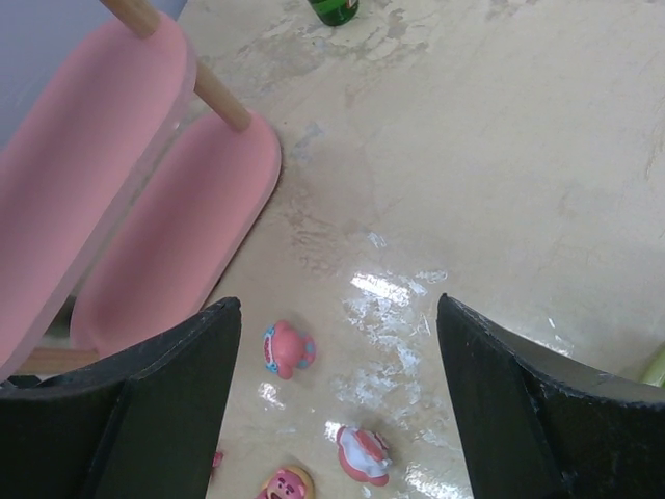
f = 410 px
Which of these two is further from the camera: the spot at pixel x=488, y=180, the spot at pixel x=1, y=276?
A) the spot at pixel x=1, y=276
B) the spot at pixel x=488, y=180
B
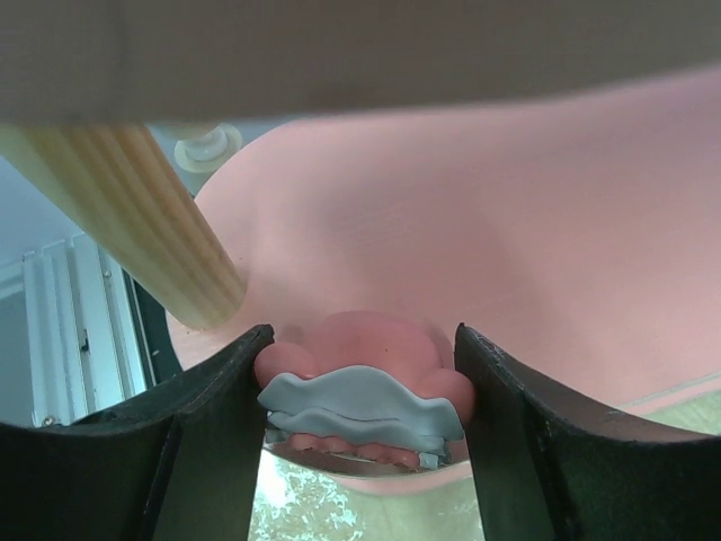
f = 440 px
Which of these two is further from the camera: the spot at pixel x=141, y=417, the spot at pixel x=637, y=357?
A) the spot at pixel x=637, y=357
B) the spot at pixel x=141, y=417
A
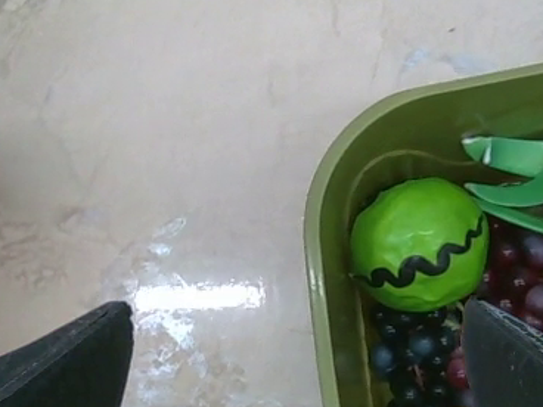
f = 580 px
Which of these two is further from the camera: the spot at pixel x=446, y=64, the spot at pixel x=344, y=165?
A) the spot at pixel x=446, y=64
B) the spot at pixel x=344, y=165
A
